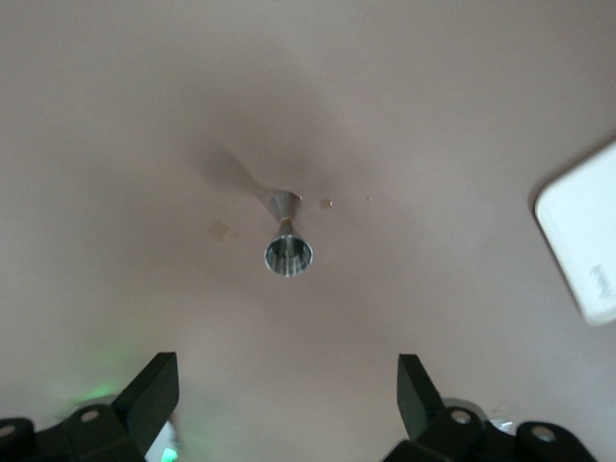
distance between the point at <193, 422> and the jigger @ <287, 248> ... 46 cm
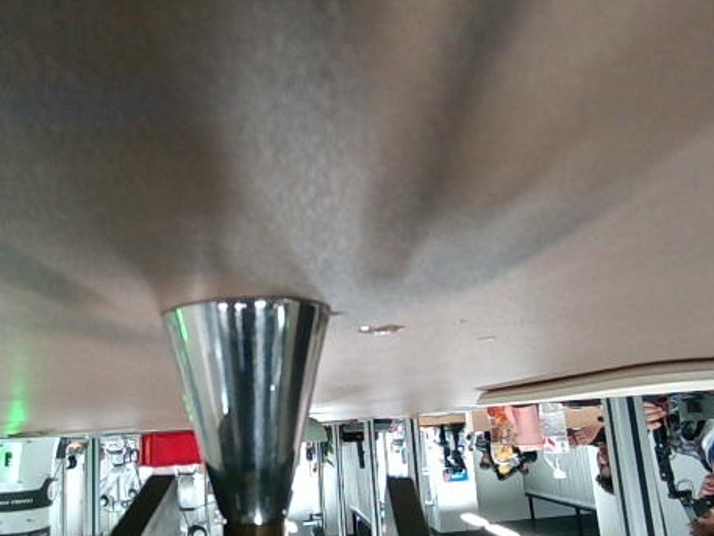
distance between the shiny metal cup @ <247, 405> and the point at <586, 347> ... 20 cm
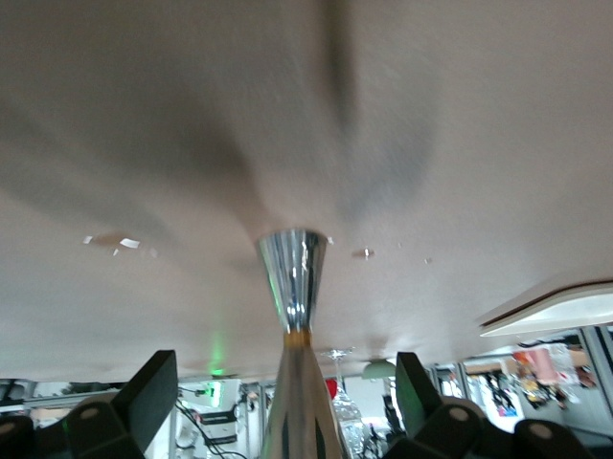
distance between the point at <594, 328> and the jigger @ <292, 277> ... 82 cm
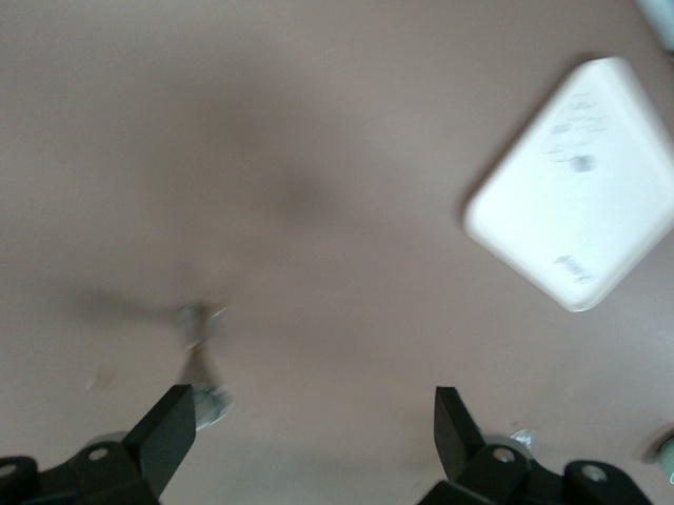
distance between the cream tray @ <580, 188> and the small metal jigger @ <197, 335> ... 47 cm
